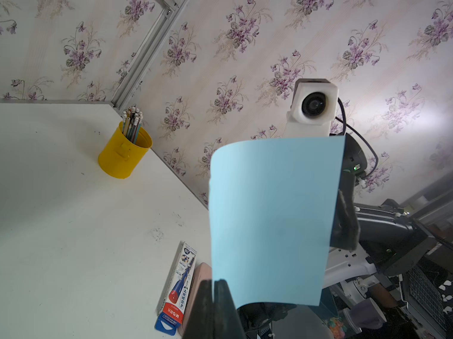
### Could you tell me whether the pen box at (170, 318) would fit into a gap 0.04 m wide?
No.

